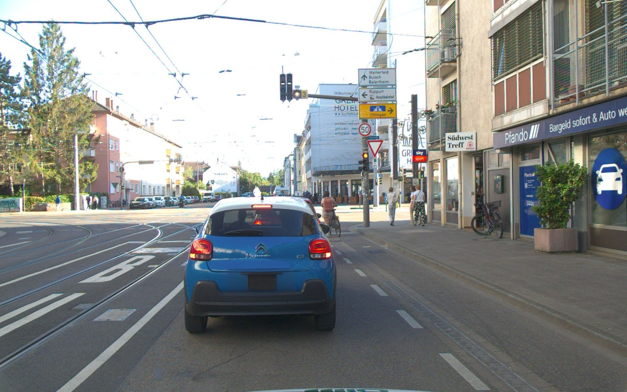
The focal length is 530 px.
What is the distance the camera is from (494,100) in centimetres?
1466

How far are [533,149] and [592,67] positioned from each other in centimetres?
366

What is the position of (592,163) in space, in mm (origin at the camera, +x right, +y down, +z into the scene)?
(5927, -605, 11393)

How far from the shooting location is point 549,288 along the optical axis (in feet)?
25.5

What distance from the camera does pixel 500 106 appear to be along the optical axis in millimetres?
14427

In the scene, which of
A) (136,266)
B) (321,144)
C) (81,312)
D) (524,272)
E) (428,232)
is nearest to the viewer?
(81,312)

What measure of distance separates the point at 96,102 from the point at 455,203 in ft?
200

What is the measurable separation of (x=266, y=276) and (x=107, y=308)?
293 centimetres

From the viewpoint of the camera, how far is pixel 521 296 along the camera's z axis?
730 cm

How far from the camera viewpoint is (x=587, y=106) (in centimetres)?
1070

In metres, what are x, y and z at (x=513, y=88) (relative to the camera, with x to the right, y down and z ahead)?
(5.04, -2.57, 13.61)

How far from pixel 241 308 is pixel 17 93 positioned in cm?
6318

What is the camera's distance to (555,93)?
11.6m

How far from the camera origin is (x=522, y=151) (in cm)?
1468

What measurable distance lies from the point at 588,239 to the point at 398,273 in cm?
446

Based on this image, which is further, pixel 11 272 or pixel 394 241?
pixel 394 241

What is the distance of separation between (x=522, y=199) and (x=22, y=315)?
1240 centimetres

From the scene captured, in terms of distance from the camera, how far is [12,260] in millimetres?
12701

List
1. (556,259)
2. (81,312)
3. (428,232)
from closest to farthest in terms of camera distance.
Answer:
(81,312), (556,259), (428,232)

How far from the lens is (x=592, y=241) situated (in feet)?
37.4

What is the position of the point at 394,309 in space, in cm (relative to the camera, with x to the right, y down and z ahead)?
(104, 153, 725)

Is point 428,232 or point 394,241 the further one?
point 428,232
